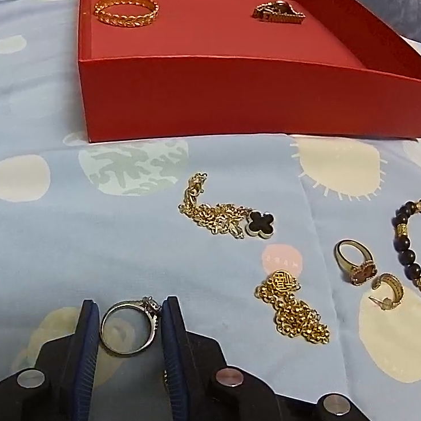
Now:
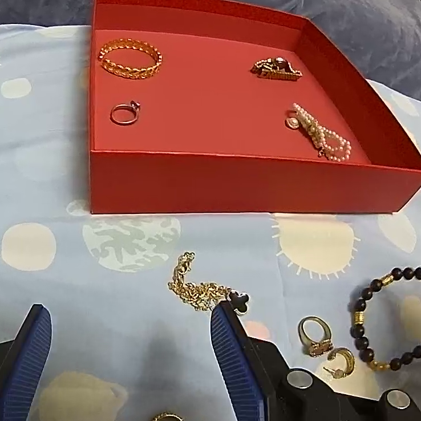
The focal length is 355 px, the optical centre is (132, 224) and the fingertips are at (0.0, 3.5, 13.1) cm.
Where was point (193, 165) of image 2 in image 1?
[193, 76]
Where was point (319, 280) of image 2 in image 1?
[349, 201]
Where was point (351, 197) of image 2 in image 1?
[372, 118]
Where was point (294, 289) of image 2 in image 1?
[323, 211]
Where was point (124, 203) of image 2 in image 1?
[123, 125]
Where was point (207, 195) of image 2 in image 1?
[214, 111]
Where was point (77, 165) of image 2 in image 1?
[73, 101]
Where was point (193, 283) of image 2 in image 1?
[208, 205]
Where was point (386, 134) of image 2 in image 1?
[401, 62]
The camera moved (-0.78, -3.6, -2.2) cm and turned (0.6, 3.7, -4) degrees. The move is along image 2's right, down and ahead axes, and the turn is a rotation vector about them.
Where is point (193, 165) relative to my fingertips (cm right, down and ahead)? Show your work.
Match in image 1: (193, 76)
Lens distortion: too large to triangulate
Depth by eye ≈ 17.1 cm
Right of the camera = (x - centre x) · depth / focal length = (193 - 132) · 17.1 / 355 = 2.9 cm
Down from the camera = (y - centre y) · depth / focal length = (165 - 224) · 17.1 / 355 = -2.8 cm
Offset = (right, down, depth) - fingertips = (2.9, -2.8, 17.1) - (0.0, 3.5, 13.1) = (2.9, -6.3, 4.0) cm
Between the fingers? no
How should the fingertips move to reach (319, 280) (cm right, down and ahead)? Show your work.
Match in image 1: (349, 201)
Lens distortion: too large to triangulate
Depth by eye ≈ 19.1 cm
Right of the camera ≈ 11.2 cm
Down from the camera ≈ 3.4 cm
Offset = (right, down, depth) - fingertips = (11.2, 3.4, 19.1) - (0.0, 3.5, 13.1) = (11.2, -0.1, 6.0) cm
Between the fingers? no
